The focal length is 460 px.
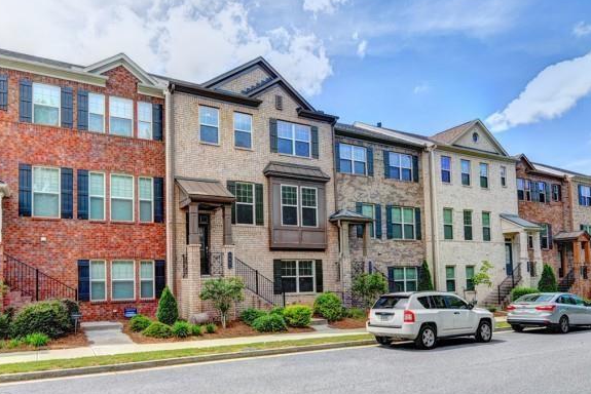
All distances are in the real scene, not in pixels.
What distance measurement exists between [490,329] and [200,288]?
10.5 meters

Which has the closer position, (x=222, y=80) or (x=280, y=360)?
(x=280, y=360)

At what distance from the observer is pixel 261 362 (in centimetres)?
1096

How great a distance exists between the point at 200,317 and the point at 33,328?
5.75 m

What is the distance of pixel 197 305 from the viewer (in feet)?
57.2

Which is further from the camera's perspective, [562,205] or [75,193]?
[562,205]

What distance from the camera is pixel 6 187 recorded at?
15760mm

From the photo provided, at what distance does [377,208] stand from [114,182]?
14.3 meters

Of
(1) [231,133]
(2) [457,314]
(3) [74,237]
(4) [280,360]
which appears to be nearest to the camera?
(4) [280,360]

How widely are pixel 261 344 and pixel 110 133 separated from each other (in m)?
11.2

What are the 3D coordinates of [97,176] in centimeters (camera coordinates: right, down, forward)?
(-806, -76, 1836)

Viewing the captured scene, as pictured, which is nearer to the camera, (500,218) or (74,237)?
(74,237)

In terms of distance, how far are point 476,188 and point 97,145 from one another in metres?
23.6

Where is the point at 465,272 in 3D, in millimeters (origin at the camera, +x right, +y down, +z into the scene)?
(10503, 4846, 29057)

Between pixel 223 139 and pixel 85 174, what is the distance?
6.21 meters

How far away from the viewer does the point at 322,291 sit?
881 inches

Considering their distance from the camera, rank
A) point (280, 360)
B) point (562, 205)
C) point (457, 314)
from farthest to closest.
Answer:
1. point (562, 205)
2. point (457, 314)
3. point (280, 360)

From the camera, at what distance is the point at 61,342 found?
13.1 meters

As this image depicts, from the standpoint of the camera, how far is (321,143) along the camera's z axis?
2447 centimetres

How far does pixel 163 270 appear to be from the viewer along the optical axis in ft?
61.8

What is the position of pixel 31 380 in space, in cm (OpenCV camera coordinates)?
(-551, 381, 880)

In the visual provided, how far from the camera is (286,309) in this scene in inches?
709

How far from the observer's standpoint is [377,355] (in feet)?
39.7
